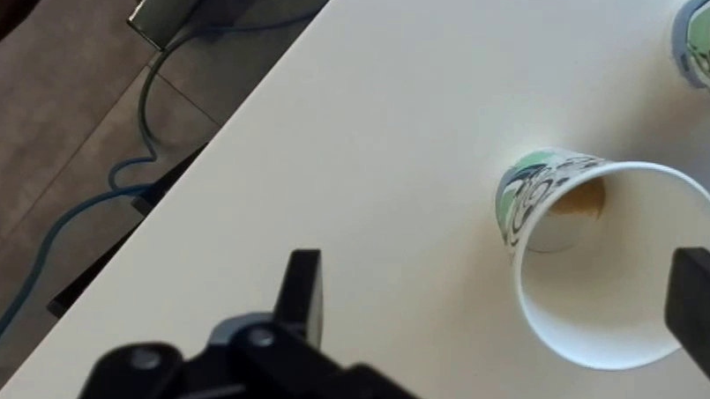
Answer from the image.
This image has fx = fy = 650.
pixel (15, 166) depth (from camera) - 128.6 cm
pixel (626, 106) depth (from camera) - 35.2 cm
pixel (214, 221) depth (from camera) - 37.5 cm
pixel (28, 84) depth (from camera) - 124.5 cm
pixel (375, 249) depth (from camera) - 37.8 cm
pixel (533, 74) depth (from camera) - 34.8 cm
